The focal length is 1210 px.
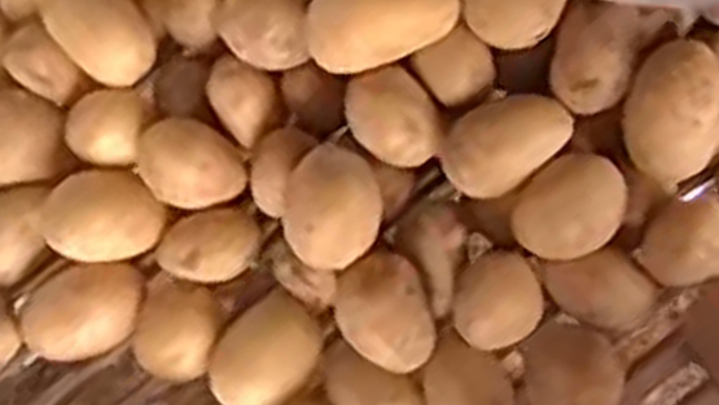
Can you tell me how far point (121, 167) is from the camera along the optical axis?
640 millimetres

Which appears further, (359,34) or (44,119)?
(44,119)

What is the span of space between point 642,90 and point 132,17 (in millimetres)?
263

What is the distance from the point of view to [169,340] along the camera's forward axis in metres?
0.629

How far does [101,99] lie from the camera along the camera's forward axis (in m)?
0.633

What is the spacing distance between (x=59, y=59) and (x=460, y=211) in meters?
0.223

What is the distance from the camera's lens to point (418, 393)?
60.1cm

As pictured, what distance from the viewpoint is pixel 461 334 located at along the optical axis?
0.597 metres

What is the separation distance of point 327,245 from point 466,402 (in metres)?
0.104

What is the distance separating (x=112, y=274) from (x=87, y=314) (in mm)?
24

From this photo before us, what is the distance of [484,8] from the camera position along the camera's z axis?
0.574 meters

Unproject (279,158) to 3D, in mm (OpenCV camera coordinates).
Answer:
(-42, -23, 631)

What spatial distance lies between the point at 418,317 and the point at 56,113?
229mm

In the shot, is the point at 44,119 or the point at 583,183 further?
the point at 44,119

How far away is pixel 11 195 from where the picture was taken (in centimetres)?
65.7

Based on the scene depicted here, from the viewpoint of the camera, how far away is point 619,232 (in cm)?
60.5

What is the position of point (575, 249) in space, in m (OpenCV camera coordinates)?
(0.105, 0.023, 0.582)

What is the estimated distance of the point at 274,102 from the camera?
2.076 feet

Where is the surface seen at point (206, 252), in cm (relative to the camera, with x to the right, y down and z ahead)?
(-7.9, 2.6, 62.5)

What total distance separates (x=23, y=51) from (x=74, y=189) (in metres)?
0.077

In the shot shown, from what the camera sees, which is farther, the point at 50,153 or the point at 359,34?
the point at 50,153
